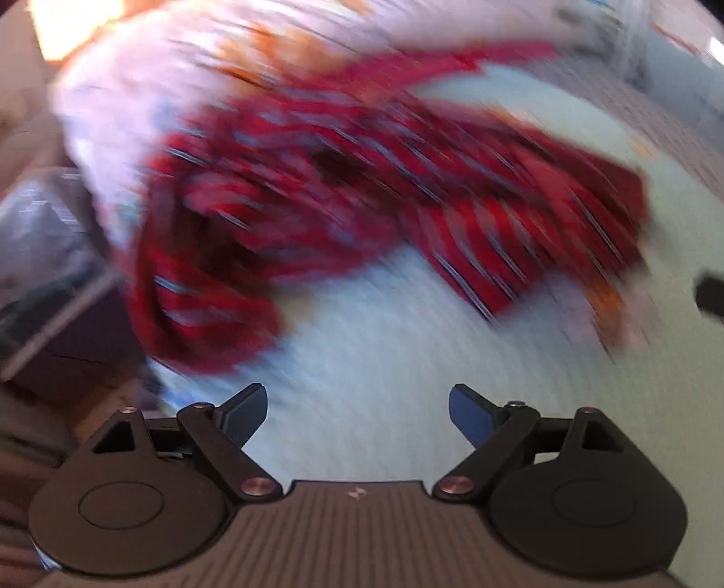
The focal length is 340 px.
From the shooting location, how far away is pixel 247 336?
255mm

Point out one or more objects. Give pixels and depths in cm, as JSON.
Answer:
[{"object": "red striped garment", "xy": [362, 203], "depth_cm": 30.4}]

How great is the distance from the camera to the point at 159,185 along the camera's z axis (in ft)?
0.868

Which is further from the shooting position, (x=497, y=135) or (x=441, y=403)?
(x=497, y=135)

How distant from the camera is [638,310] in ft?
0.852

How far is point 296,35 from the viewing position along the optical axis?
38.1 centimetres

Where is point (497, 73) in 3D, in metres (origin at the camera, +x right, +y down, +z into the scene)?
(0.322, -0.539, 0.578)

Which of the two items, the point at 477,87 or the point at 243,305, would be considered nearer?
the point at 243,305

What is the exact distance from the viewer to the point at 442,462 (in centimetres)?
20.9

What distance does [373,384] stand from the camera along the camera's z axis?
242mm

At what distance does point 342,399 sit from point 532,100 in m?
0.645

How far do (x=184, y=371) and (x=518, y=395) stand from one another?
260 millimetres

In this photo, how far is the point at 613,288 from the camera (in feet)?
0.900

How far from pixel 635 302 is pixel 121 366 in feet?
3.571

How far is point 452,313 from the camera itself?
0.885 ft

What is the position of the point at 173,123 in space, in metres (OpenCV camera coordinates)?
(-0.234, -0.240, 0.339)

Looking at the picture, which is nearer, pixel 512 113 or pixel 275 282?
pixel 275 282

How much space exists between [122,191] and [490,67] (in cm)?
79.2
